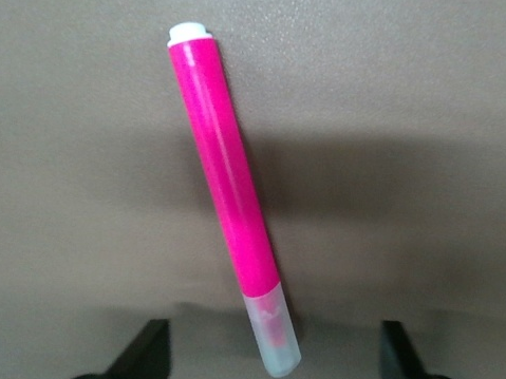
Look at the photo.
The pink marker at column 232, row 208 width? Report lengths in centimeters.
1.5 cm.
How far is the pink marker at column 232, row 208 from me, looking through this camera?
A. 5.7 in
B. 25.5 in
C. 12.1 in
A
